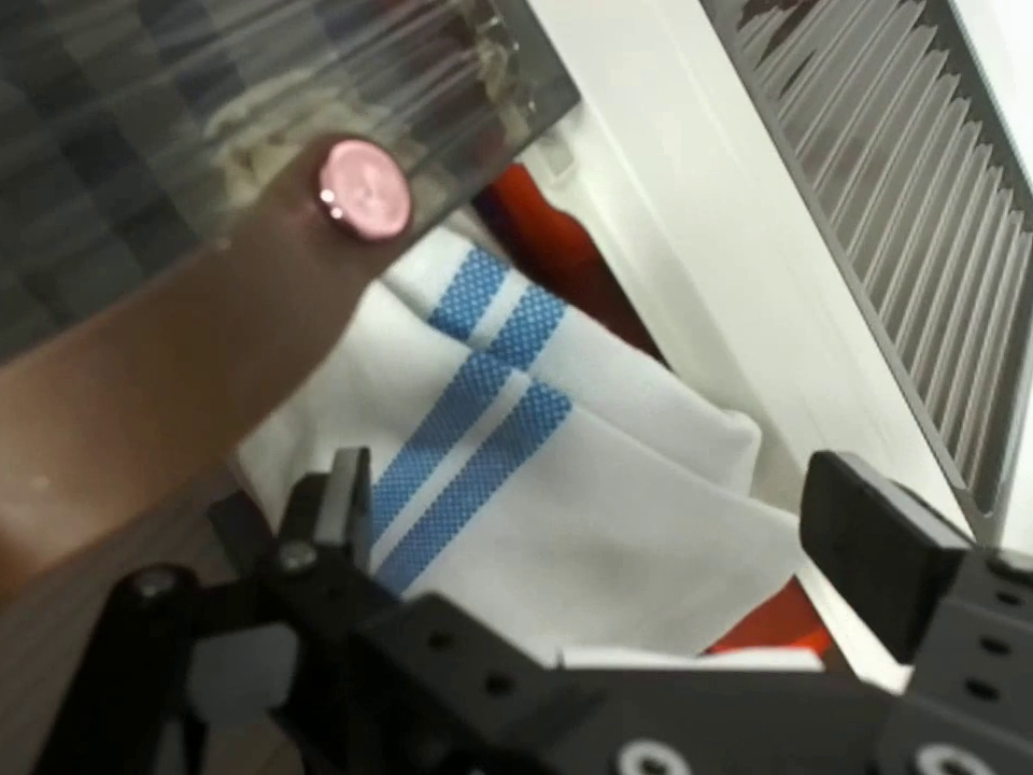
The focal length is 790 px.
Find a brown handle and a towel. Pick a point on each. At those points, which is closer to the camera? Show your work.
Brown handle: at (62, 445), depth ≈ 7.5 cm
Towel: at (565, 512), depth ≈ 17.5 cm
Comparison: 7.5 < 17.5
Closer to the camera: brown handle
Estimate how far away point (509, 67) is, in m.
0.150
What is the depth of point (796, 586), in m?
0.200
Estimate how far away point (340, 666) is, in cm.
9.8
